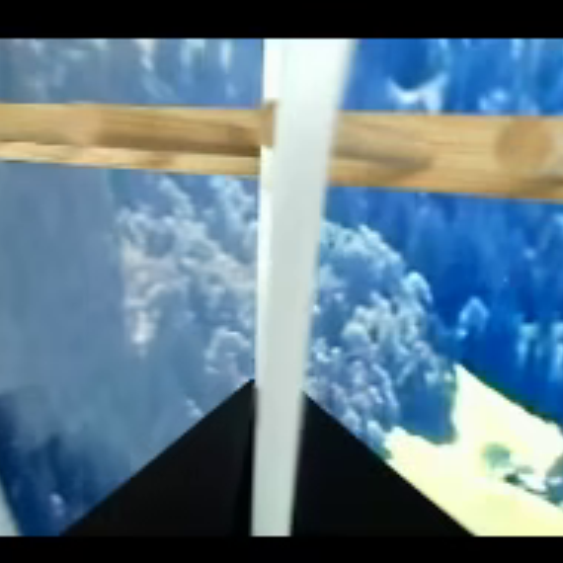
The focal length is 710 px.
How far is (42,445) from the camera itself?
0.298m

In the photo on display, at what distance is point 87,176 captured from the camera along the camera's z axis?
0.913ft

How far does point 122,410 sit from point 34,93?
0.134 metres

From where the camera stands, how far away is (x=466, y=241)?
0.694 ft

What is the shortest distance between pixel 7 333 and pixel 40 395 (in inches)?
1.24

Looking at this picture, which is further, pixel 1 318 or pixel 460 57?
pixel 1 318

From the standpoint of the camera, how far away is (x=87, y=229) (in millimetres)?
280

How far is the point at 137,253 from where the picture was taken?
0.269m

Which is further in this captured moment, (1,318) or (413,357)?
(1,318)

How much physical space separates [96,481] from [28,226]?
0.110 metres

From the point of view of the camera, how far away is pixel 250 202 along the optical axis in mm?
244

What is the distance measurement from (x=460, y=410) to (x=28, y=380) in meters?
0.183

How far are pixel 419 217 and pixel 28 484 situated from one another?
0.671ft

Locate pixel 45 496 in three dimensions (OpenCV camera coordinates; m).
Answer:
(-0.101, 0.092, 0.299)

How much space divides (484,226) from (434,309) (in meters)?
0.029

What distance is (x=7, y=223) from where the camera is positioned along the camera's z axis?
11.81 inches

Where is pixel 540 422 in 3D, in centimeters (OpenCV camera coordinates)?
(7.4, 4.0, 20.5)

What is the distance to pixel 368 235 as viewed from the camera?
0.738 feet

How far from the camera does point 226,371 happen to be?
25.3 cm

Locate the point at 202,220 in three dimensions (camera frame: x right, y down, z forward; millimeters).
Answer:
(-28, -22, 254)
